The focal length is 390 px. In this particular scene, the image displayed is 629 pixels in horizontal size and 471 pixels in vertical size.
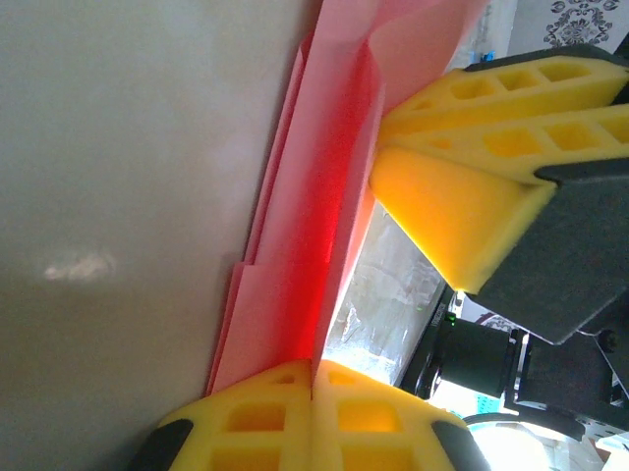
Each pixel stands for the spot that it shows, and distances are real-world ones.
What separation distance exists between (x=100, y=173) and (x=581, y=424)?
37.4 cm

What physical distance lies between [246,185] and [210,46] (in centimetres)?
2.4

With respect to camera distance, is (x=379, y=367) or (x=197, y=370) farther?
(x=379, y=367)

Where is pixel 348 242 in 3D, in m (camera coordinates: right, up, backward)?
(0.009, -0.001, -0.087)

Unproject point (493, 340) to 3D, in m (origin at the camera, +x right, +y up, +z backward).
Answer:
(0.167, -0.092, -0.344)

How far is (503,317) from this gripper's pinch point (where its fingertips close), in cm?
5.1

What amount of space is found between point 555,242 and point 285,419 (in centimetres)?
6.5

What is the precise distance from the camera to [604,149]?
75 mm

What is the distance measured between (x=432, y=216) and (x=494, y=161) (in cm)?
1.8

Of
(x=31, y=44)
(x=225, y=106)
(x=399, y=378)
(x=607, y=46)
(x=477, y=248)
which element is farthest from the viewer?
(x=607, y=46)

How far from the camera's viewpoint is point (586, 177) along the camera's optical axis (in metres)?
0.070

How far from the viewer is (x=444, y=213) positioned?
88 mm

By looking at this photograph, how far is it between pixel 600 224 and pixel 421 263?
0.177m

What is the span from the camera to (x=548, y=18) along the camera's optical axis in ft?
1.620

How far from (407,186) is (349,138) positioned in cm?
1.8

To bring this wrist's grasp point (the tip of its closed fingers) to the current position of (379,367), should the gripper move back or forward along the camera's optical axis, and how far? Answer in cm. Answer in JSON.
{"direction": "forward", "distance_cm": 11.7}

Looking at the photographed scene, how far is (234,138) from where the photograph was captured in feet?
0.219

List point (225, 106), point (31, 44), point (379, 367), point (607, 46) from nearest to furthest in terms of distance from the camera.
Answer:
1. point (31, 44)
2. point (225, 106)
3. point (379, 367)
4. point (607, 46)

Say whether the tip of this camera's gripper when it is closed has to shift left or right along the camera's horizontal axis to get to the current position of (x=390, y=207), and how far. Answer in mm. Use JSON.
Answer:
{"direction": "right", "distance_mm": 20}

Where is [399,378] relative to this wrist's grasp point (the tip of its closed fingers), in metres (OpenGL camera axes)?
(0.066, -0.068, -0.188)

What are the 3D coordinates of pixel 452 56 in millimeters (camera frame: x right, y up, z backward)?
(43, 54, -113)

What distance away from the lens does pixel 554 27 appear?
495 mm

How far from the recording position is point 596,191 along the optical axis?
0.071m

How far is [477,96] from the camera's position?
0.109m

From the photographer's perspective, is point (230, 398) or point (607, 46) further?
point (607, 46)

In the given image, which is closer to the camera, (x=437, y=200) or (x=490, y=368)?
(x=437, y=200)

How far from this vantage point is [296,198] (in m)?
0.083
